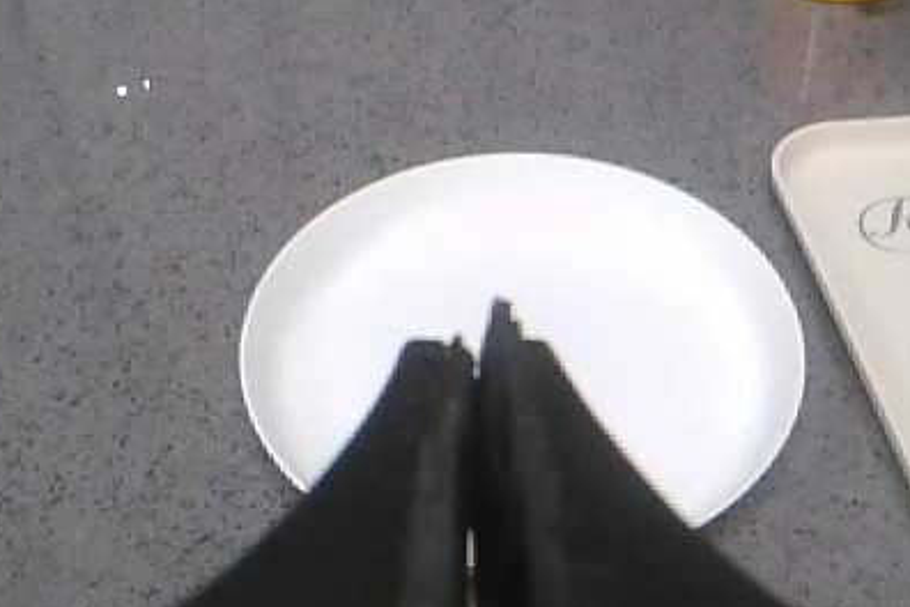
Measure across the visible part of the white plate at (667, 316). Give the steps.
Physical span ≈ 18.6 cm
Edges: (251, 306), (802, 355)
Apparent span = √((802 − 251)² + (355 − 306)²) = 553 px
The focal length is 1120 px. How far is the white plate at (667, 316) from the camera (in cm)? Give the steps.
Depth = focal length × physical span ÷ apparent span = 1120 × 18.6 ÷ 553 = 37.7 cm
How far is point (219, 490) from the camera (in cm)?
35.1
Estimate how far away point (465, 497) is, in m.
0.09
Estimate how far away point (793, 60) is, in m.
0.54
